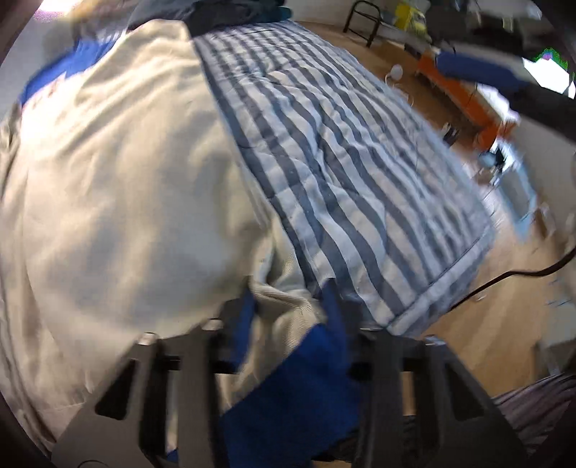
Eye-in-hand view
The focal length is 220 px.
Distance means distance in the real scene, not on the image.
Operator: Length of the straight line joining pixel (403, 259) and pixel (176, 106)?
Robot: approx 209 mm
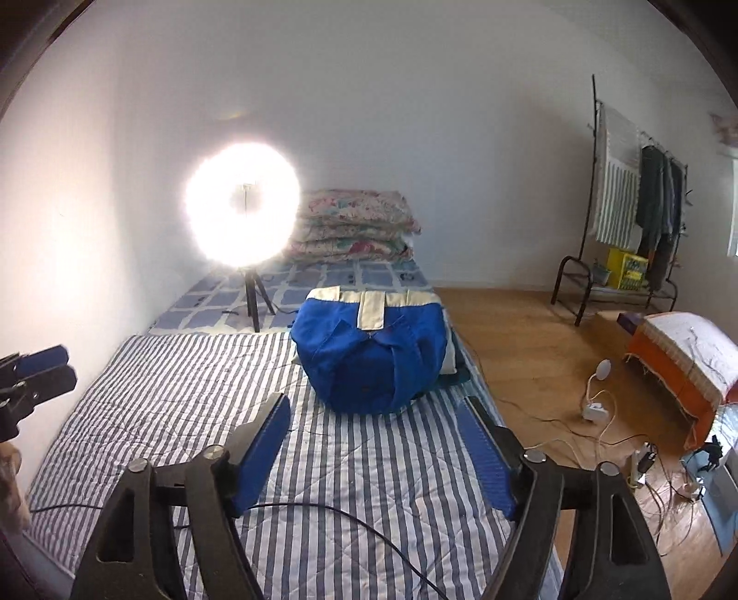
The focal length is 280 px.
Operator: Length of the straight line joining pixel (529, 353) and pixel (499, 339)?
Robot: approx 173 mm
